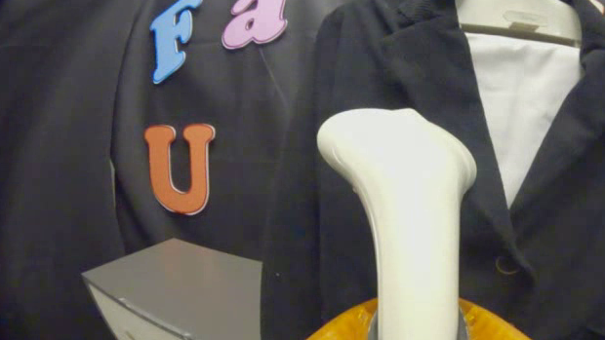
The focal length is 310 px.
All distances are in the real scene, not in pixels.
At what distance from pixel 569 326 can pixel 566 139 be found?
0.197 meters

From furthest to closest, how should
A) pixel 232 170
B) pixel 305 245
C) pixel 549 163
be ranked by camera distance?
pixel 232 170, pixel 305 245, pixel 549 163

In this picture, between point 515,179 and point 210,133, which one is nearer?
point 515,179

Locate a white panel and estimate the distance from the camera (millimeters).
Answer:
[523, 92], 208 millimeters

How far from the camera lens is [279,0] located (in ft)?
2.583

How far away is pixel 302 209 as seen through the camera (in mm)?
284

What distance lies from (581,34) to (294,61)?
68.4 centimetres

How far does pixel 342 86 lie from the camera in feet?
0.887

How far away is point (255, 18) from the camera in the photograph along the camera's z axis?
2.686ft

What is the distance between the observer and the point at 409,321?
9.0 centimetres

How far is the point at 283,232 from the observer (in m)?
0.286

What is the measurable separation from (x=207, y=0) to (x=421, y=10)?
3.092 feet

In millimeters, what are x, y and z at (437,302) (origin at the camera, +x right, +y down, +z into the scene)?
(42, 53, 91)

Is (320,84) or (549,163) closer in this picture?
(549,163)

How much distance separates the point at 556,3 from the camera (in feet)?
0.660

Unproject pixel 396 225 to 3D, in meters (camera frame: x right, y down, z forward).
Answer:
(0.034, 0.023, 0.109)

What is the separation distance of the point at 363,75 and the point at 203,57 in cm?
80.2

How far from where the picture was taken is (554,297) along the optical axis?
178 mm
